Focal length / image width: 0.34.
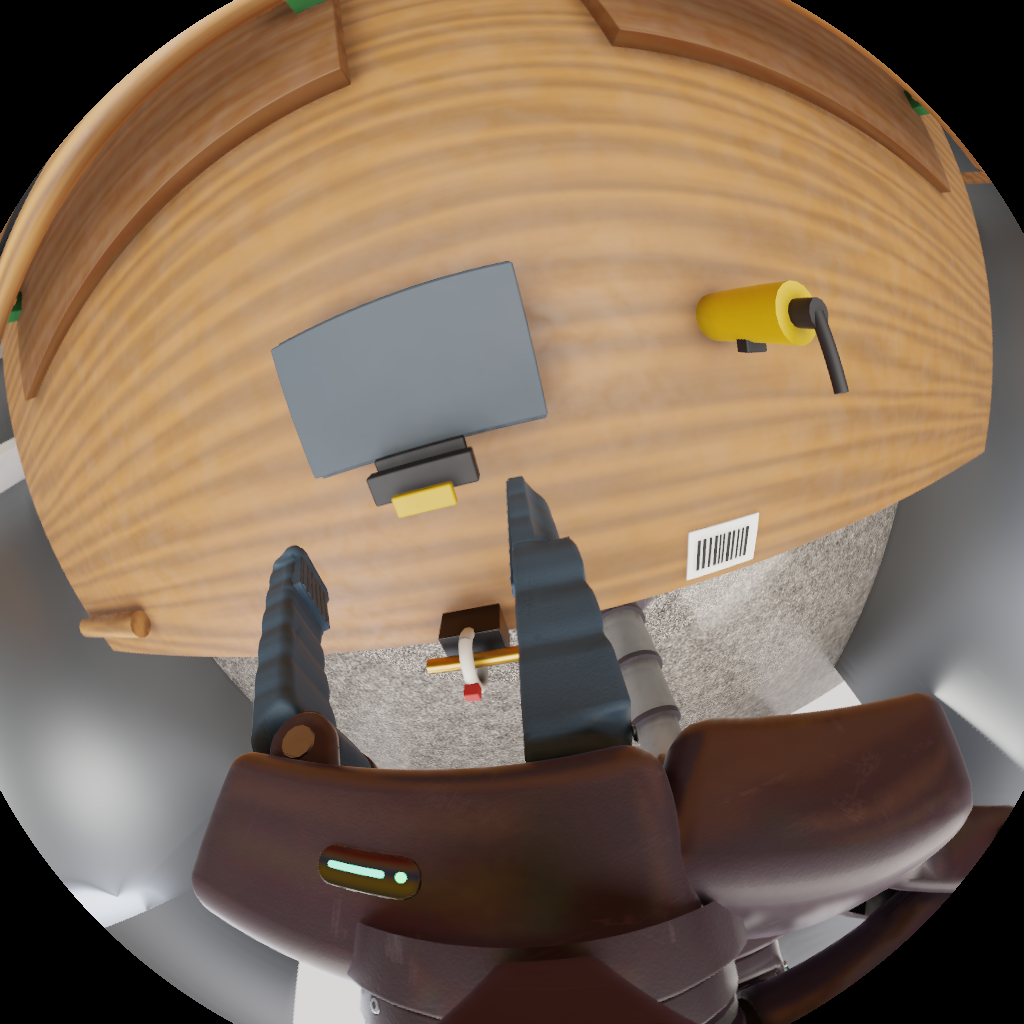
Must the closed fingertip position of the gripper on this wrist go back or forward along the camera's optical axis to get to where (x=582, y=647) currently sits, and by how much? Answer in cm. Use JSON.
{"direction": "back", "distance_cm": 11.9}

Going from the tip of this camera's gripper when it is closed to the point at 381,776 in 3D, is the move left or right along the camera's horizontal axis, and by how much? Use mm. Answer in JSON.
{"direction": "left", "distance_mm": 24}

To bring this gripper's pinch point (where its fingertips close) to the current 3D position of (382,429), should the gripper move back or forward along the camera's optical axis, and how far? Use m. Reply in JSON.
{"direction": "forward", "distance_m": 0.082}

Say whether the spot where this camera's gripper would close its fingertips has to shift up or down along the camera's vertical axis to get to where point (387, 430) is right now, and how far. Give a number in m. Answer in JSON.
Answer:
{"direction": "up", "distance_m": 0.066}

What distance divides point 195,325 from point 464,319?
373 mm

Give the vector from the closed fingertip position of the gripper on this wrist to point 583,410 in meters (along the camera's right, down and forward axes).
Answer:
(0.074, -0.103, 0.154)

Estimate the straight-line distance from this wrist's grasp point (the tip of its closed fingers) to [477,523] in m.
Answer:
0.209

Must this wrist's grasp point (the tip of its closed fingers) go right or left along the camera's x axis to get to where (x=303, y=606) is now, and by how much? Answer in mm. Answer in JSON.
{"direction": "left", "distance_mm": 99}

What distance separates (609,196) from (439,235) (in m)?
0.179

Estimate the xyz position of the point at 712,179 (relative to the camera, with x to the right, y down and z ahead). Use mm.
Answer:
(230, -381, 224)

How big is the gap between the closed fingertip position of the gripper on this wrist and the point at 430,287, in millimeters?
185

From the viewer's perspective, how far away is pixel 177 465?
0.343 metres

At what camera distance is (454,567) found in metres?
0.424

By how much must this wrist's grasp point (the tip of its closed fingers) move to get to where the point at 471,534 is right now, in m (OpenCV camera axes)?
(-0.047, 0.028, 0.211)

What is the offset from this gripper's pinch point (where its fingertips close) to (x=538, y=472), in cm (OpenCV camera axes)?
(2.9, -4.1, 18.2)

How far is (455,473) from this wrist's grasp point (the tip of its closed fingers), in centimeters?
8.9

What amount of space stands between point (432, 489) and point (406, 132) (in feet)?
1.286

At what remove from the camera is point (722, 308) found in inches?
9.97

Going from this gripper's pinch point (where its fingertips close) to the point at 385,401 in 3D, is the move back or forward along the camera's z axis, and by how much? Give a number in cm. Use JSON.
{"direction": "forward", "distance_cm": 7.2}

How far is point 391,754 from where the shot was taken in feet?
6.792
